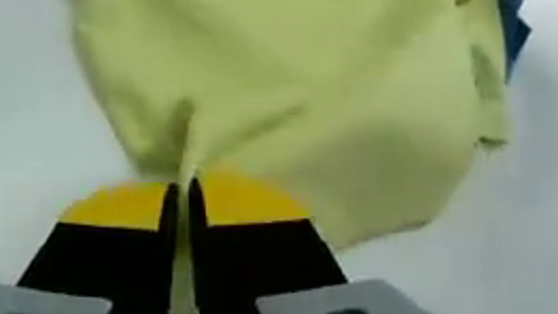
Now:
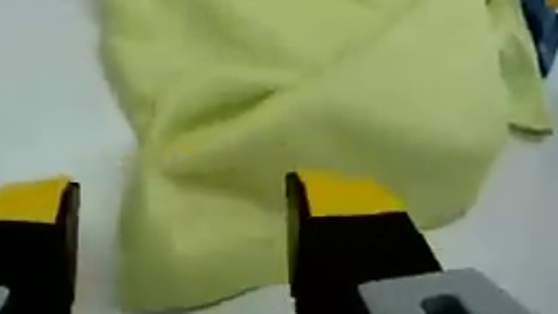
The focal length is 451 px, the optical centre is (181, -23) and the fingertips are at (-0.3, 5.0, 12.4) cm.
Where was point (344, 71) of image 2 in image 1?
[312, 69]
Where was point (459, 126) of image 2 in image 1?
[424, 133]
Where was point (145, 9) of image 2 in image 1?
out of view
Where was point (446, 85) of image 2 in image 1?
[411, 90]
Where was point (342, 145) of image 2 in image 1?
[313, 150]
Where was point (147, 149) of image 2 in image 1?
[125, 143]
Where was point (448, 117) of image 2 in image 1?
[413, 124]
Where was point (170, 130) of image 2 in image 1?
[147, 124]
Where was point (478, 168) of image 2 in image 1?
[444, 178]
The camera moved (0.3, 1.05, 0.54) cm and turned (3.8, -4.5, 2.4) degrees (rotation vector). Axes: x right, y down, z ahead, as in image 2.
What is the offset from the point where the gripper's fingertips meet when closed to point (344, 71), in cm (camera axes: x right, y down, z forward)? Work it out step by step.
Match in image 1: (312, 69)
Lens distortion: significant, but it mostly cancels in the depth
With the camera's turn undone = (312, 69) rotated by (-3.8, 4.5, -2.4) degrees = (358, 97)
Shift in y = 97 - 71 = 26 px
Pixels from centre = 97 - (-23) = 120 px
Depth = (focal length * move down - pixels from centre * move ahead) / shift = (451 * 1.05 - 120 * 0.54) / 26 = (473.55 - 64.8) / 26 = 408.75 / 26 = 15.7 cm
Right of the camera: about 6.1 cm
Down from the camera: about 3.5 cm
Offset = (right, down, depth) - fingertips = (6.1, 3.5, 15.7) - (-0.3, 5.0, 12.4) = (6.4, -1.5, 3.3) cm
Between the fingers? no
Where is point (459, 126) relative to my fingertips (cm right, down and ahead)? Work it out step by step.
Match in image 1: (424, 133)
Lens distortion: too large to triangulate
Depth: about 15.7 cm
Right of the camera: about 11.8 cm
Down from the camera: about 6.3 cm
Offset = (right, down, depth) - fingertips = (11.8, 6.3, 15.7) - (-0.3, 5.0, 12.4) = (12.1, 1.3, 3.3) cm
Between the fingers? no
